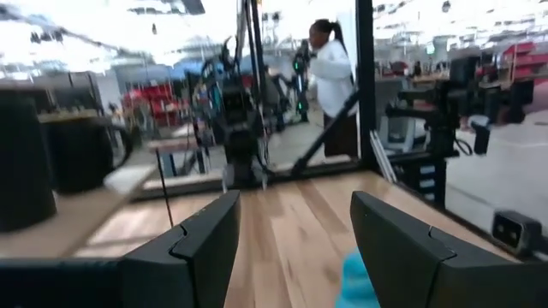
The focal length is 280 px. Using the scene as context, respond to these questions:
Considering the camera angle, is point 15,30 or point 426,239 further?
point 15,30

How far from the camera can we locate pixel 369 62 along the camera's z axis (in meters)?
0.712

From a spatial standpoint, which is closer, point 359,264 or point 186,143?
point 359,264

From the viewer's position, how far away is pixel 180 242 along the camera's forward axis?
0.064 meters

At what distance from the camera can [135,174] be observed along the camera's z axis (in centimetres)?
46.3

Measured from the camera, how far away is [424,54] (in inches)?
169.16

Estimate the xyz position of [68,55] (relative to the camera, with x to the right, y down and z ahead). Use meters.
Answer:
(-3.425, -1.676, 4.539)

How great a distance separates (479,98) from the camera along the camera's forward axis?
70.4 centimetres

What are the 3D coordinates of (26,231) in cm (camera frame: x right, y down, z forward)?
(-26.1, 7.8, 28.6)

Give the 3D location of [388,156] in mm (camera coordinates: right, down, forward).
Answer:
(329, 2, 809)

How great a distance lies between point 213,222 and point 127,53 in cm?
543.3

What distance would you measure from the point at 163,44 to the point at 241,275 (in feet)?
16.069

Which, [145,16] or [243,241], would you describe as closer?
[243,241]

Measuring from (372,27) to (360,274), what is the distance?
1.951ft

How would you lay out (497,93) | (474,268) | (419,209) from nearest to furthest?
(474,268)
(419,209)
(497,93)

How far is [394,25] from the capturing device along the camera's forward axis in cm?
428.6

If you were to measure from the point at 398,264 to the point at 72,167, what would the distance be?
1.440 ft

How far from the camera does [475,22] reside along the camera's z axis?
4068mm

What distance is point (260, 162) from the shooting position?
30.73 inches

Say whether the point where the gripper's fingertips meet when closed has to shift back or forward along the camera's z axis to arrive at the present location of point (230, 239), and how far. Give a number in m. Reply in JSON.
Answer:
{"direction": "back", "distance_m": 0.022}

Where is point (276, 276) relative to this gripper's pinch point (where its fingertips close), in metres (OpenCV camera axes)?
(-0.008, 0.155, 0.289)

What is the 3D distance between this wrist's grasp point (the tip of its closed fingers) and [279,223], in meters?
0.457

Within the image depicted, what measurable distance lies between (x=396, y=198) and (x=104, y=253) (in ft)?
1.955

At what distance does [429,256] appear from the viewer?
0.202 feet

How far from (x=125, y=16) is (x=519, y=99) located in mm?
5216

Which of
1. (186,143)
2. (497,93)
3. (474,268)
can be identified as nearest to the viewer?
(474,268)

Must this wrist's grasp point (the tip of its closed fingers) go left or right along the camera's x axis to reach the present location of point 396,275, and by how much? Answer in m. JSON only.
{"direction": "right", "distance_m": 0.023}
